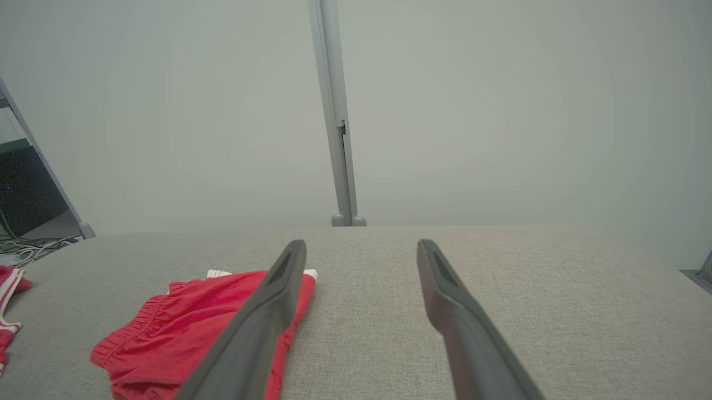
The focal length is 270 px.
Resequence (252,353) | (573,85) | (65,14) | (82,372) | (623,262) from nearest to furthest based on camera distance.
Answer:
(252,353), (82,372), (623,262), (573,85), (65,14)

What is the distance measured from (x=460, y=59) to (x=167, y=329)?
2.207ft

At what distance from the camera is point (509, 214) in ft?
2.35

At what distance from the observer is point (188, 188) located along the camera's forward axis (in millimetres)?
848

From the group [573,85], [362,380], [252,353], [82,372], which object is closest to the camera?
[252,353]

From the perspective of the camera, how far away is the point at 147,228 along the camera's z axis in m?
0.95

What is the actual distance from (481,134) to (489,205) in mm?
190

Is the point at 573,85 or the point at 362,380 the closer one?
the point at 362,380

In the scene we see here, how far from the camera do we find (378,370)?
0.742 ft

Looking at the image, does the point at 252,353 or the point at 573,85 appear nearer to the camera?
the point at 252,353

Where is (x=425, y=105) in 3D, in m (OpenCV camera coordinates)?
(0.161, -0.267, 0.625)

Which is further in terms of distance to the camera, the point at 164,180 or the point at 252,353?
the point at 164,180

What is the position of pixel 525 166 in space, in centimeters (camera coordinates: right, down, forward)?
(40.9, -13.3, 65.1)

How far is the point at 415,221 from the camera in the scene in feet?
2.54

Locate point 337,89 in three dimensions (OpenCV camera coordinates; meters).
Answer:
(-0.041, -0.312, 0.643)

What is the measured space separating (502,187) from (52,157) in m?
1.39

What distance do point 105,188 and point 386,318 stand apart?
3.575 feet

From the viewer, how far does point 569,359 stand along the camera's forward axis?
22.1 cm

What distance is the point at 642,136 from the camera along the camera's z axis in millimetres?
574

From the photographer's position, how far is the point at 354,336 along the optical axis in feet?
0.84

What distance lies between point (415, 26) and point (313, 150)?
36.3 centimetres

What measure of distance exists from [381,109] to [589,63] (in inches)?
17.00

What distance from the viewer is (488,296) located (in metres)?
0.29
